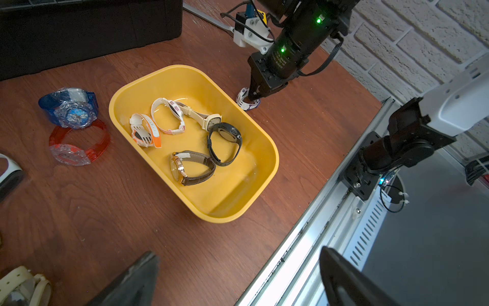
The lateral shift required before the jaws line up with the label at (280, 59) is 6.5 centimeters right.
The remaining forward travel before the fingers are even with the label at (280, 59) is 26.0 centimeters.
